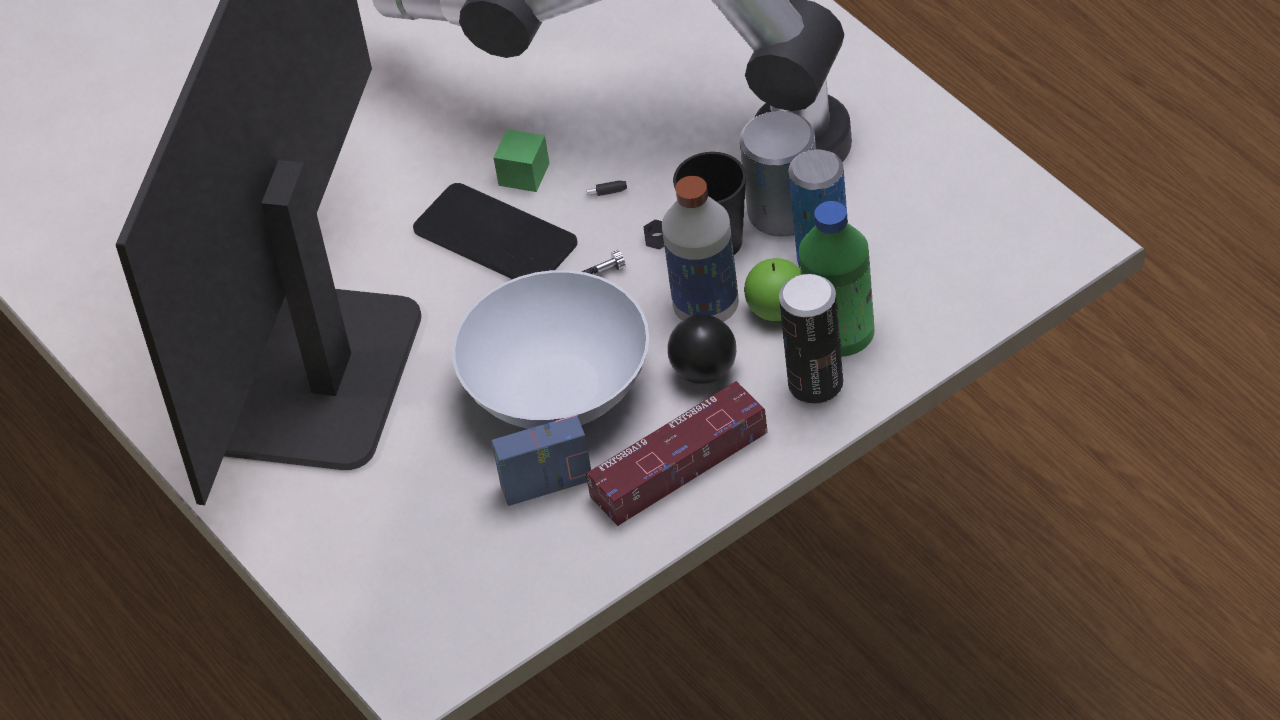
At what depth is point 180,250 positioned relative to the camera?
118.84 inches

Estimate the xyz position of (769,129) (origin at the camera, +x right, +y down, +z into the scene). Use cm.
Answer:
(12.7, -22.6, 344.2)

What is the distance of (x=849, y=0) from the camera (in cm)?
475.8

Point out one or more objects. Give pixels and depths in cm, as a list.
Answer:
- plug [608, 188]: 355.1 cm
- ball [702, 349]: 333.3 cm

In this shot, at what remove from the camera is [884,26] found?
15.481 ft

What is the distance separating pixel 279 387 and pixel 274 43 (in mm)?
384

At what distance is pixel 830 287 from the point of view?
326.6cm

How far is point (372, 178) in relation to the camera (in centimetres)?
360.7

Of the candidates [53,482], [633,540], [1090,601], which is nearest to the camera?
[633,540]

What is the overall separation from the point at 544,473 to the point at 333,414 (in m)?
0.237

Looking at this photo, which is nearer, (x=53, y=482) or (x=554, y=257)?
(x=554, y=257)

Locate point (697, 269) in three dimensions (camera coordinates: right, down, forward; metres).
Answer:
(0.055, -0.087, 3.366)

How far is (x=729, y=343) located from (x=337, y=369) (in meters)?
0.383

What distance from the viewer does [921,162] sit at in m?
3.545

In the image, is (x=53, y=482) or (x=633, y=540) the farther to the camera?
(x=53, y=482)

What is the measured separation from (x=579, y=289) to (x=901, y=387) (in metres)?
0.328

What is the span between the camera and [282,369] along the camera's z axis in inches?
135.21

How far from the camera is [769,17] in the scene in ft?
11.237
